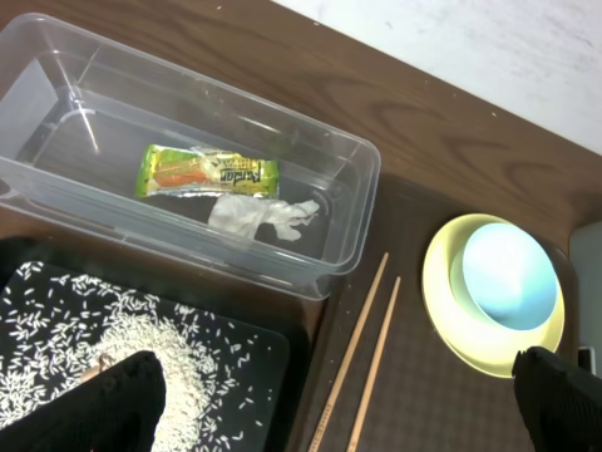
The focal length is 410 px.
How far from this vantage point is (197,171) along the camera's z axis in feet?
1.371

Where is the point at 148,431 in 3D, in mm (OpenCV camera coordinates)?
(-35, 47, 96)

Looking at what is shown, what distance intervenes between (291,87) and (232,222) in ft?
0.689

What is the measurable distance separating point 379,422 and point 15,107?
0.426 metres

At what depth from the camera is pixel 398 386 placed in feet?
1.297

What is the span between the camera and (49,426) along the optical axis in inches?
2.58

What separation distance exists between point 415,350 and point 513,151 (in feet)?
1.081

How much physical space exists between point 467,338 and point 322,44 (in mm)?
412

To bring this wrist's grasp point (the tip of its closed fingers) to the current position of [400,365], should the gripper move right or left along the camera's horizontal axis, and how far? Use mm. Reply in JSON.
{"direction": "right", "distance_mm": 93}

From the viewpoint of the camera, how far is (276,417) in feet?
1.197

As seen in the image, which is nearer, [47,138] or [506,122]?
[47,138]

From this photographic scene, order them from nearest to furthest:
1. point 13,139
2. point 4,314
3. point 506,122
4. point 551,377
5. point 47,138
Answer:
point 551,377 < point 4,314 < point 13,139 < point 47,138 < point 506,122

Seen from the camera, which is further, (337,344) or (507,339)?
(507,339)

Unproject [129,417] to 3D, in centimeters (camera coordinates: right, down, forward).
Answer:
(-3.5, 4.0, 8.7)

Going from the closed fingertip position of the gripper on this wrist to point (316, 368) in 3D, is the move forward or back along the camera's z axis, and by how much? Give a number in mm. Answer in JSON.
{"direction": "forward", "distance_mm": 291}

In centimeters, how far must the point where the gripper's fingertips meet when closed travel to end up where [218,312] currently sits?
30.8

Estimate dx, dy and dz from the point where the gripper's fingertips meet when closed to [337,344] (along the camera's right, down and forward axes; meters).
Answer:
(0.029, 0.082, 0.303)

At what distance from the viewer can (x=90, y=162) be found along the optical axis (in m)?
0.415

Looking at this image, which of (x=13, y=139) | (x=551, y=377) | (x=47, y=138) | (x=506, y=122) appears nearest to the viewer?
(x=551, y=377)

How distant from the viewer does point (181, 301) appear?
0.384 meters

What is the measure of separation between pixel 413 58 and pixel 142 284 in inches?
17.71

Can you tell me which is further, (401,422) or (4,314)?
(401,422)

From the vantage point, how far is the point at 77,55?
1.234 ft

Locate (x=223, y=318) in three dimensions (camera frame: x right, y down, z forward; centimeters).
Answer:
(-7.1, 8.6, 38.7)

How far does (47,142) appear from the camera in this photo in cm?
41.3

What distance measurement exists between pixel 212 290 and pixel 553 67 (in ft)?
1.640

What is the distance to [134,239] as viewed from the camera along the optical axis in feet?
1.294
